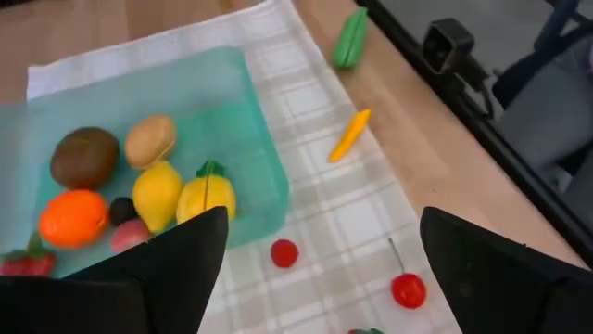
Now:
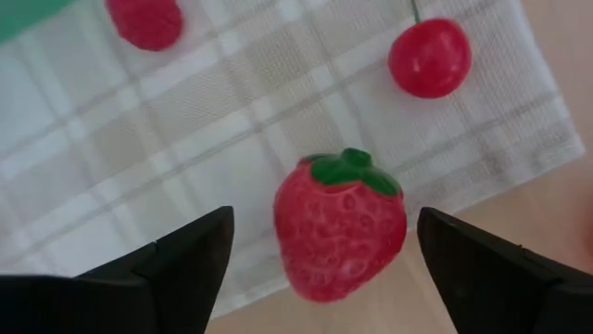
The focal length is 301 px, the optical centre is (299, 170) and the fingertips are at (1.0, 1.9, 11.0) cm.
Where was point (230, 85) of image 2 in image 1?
[314, 288]
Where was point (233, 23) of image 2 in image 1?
[319, 260]
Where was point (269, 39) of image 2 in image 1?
[335, 270]
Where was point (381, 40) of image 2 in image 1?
[387, 278]
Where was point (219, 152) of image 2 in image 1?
[303, 323]
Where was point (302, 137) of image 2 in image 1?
[348, 321]
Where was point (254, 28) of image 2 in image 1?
[329, 263]
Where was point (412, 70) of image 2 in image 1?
[401, 295]
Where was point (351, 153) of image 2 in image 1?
[374, 330]
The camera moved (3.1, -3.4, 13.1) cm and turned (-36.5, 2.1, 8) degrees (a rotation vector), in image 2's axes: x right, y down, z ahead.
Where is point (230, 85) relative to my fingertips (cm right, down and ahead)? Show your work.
In image 1: (314, 288)
Lens distortion: small
Without the rotation = (314, 288) rotated by (36.5, -2.1, -8) degrees = (304, 87)
Parallax in x = 304 − 230 = 74 px
Pixels from centre = 304 − 299 = 5 px
Depth = (focal length × move right − pixels from centre × move ahead) ÷ parallax = (301 × 3.1 − 5 × 13.1) ÷ 74 = (933.1 − 65.5) ÷ 74 = 867.6 ÷ 74 = 11.7 cm
Right of the camera = (x − centre x) × depth ÷ focal length = (230 − 299) × 11.7 ÷ 301 = -2.7 cm
Down from the camera = (y − centre y) × depth ÷ focal length = (85 − 170) × 11.7 ÷ 301 = -3.3 cm
From the fingertips = (right, down, depth) − fingertips = (-2.7, -3.3, 11.7) − (1.0, 1.9, 11.0) = (-3.7, -5.2, 0.7) cm
Would the fingertips close on that exact spot? no
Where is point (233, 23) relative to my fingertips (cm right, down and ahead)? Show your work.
In image 1: (319, 260)
Lens distortion: small
Without the rotation = (319, 260) rotated by (36.5, -2.1, -8) degrees = (306, 59)
Parallax in x = 306 − 233 = 73 px
Pixels from centre = 306 − 299 = 7 px
Depth = (focal length × move right − pixels from centre × move ahead) ÷ parallax = (301 × 3.1 − 7 × 13.1) ÷ 73 = (933.1 − 91.7) ÷ 73 = 841.4 ÷ 73 = 11.5 cm
Right of the camera = (x − centre x) × depth ÷ focal length = (233 − 299) × 11.5 ÷ 301 = -2.5 cm
Down from the camera = (y − centre y) × depth ÷ focal length = (23 − 170) × 11.5 ÷ 301 = -5.6 cm
From the fingertips = (right, down, depth) − fingertips = (-2.5, -5.6, 11.5) − (1.0, 1.9, 11.0) = (-3.5, -7.5, 0.5) cm
Would the fingertips close on that exact spot? no
